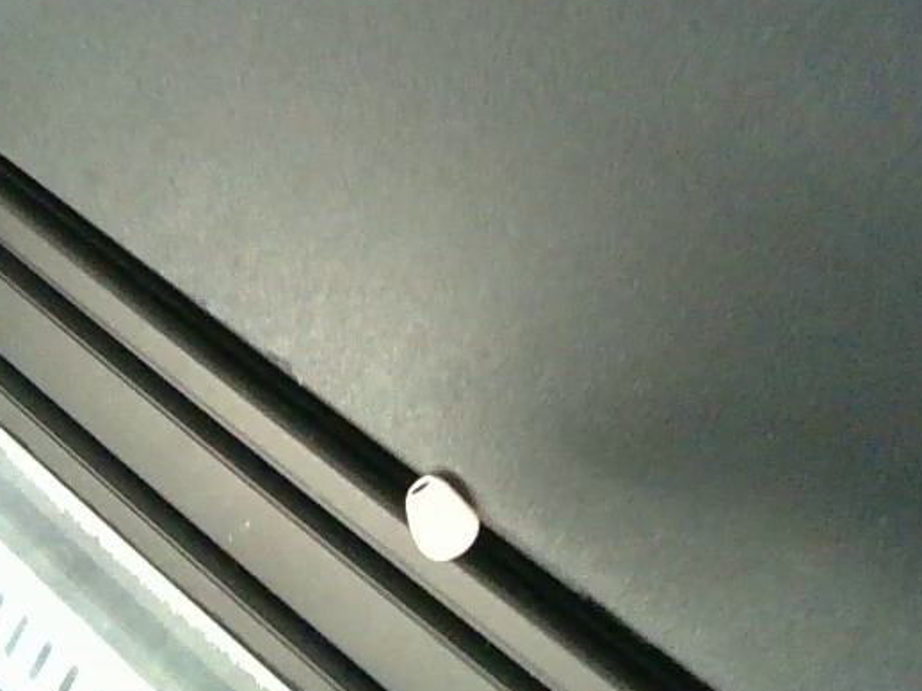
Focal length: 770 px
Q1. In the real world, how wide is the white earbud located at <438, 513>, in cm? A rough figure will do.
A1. 2 centimeters

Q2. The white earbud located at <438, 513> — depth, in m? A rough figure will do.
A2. 0.18 meters

